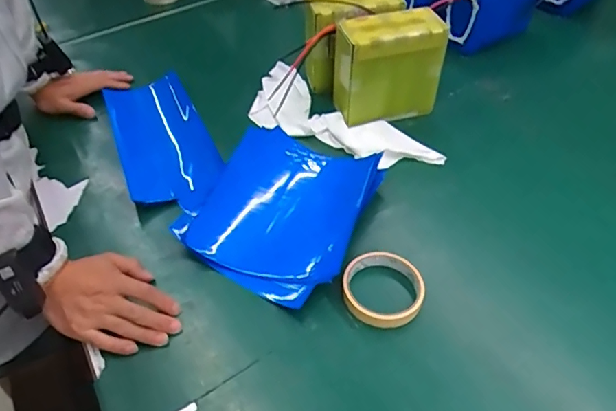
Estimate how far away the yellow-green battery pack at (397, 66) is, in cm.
76.2
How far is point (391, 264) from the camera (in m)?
0.555
